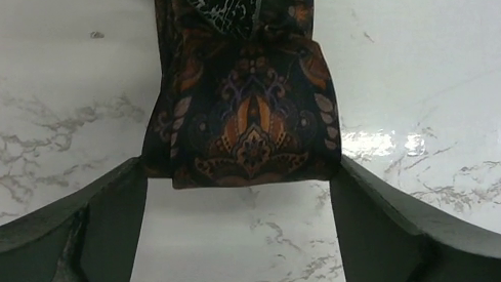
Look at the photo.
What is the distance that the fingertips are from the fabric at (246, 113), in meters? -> The straight-line distance between the gripper tips and the fabric at (246, 113) is 0.032 m.
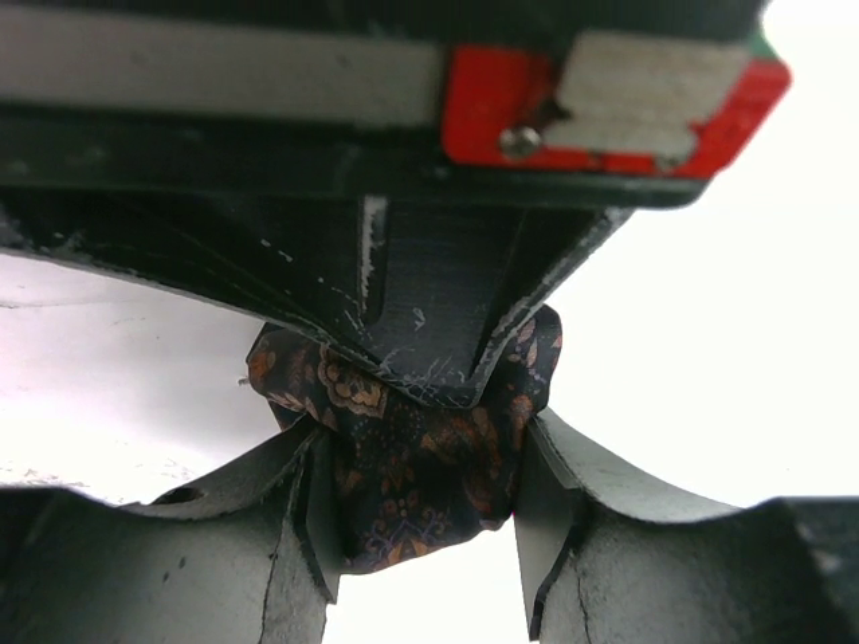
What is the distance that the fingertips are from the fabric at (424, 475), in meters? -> The straight-line distance between the gripper tips and the fabric at (424, 475) is 0.042 m.
